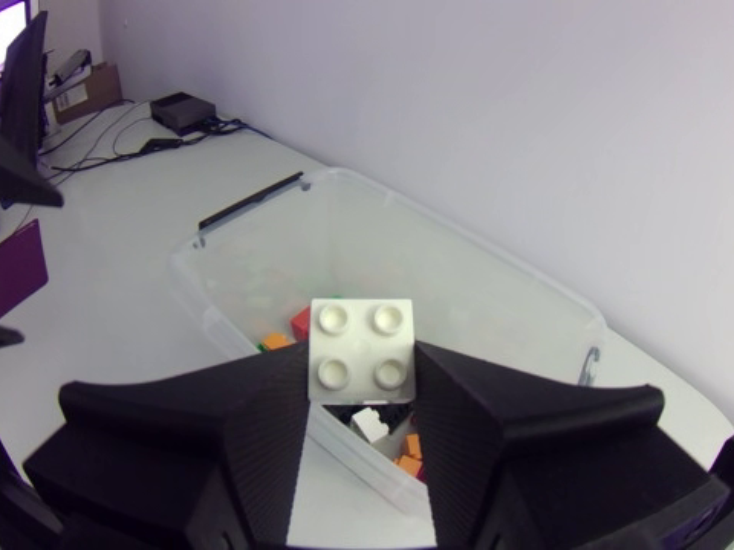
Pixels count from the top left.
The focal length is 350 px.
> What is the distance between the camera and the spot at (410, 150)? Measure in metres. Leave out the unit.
0.546
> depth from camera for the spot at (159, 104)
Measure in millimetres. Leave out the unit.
801
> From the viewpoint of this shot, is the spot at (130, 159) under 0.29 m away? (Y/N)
N
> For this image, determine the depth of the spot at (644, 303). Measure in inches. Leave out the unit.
15.7
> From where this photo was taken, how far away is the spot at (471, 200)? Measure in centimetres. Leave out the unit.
52.5
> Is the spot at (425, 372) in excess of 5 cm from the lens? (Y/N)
Y
